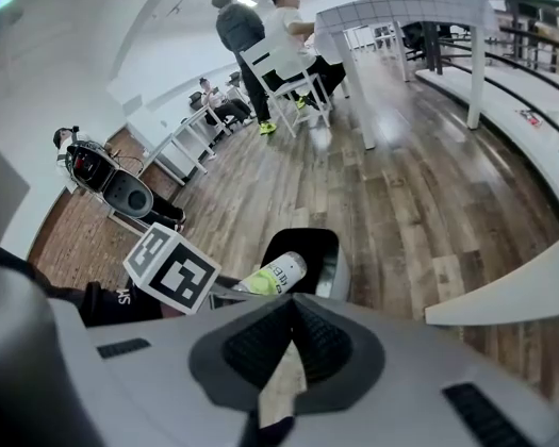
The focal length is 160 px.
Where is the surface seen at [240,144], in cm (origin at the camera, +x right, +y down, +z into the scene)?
(-58.1, -112.9, 213.8)

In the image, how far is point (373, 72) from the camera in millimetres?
1460

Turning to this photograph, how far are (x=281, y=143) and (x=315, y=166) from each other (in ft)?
2.151

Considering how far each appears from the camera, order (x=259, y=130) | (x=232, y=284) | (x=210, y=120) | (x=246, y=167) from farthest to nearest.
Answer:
(x=210, y=120) > (x=259, y=130) > (x=246, y=167) > (x=232, y=284)

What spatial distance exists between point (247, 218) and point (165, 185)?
7.272 feet

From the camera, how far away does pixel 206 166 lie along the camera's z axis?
2.445 metres

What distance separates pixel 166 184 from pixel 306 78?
2.598 meters

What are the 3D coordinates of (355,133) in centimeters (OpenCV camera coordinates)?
(52.8, -63.6, 96.3)

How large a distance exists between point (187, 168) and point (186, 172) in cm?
8.5

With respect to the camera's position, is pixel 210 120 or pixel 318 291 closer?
pixel 318 291

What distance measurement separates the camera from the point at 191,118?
2.088m

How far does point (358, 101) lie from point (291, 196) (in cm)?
64.1

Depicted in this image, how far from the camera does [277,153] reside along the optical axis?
136.7 centimetres

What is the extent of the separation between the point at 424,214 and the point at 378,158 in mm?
422

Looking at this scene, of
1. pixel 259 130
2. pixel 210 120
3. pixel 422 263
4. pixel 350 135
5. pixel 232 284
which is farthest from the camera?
pixel 210 120

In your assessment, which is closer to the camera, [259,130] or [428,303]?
[428,303]

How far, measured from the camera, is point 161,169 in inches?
90.87

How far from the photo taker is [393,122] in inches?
32.41

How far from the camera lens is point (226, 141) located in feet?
8.936

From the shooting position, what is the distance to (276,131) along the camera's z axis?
170.5 cm

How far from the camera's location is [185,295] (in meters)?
0.148

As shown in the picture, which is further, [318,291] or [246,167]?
[246,167]

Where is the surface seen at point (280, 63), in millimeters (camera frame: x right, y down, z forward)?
(-18, -1140, 847)
